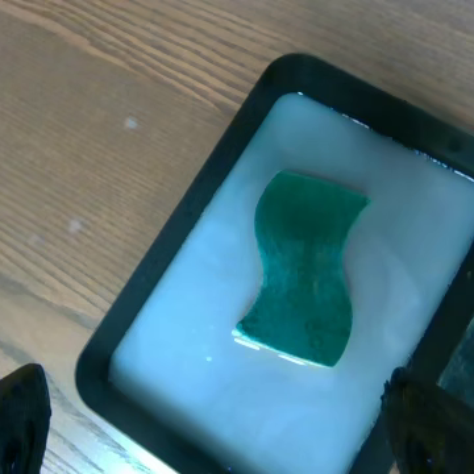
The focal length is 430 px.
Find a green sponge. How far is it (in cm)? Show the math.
Location: (296, 321)
Edges: (288, 356), (319, 179)
Size in the image = √((319 - 288)² + (356 - 179)²) = 180 px
Actual size ≈ 11.4 cm
Depth = focal length × actual size / size in the image = 430 × 11.4 / 180 = 27.2 cm
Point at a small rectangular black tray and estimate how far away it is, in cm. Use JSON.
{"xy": [299, 73], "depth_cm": 29.7}
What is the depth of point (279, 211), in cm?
27.7
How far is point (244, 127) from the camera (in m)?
0.30
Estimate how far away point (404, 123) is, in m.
0.29
